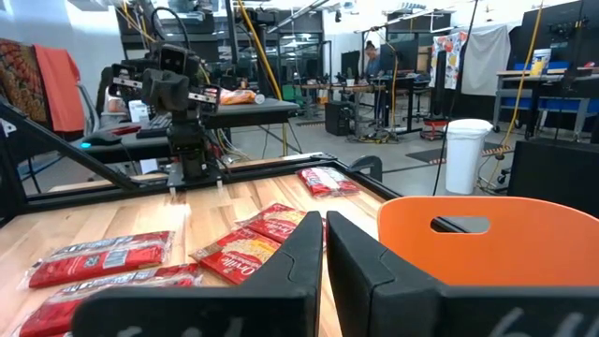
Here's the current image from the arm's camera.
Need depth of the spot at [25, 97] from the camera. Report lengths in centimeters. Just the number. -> 340.3
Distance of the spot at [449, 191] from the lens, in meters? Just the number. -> 2.636
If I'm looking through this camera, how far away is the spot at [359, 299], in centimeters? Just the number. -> 6.4
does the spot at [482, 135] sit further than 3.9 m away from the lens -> No
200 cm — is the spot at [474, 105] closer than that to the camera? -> No
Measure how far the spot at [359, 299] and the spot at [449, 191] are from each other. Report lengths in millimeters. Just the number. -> 2893
